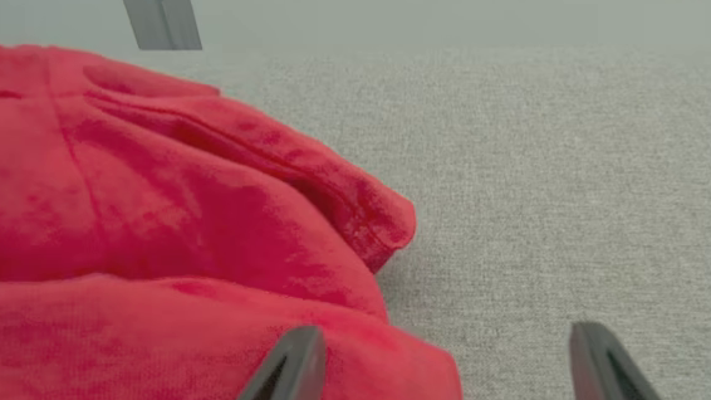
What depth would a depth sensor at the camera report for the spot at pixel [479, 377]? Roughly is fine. Approx. 0.18 m.
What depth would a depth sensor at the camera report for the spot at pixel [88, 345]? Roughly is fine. Approx. 0.08 m.
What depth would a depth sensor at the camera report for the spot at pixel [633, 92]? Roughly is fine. Approx. 0.33 m.
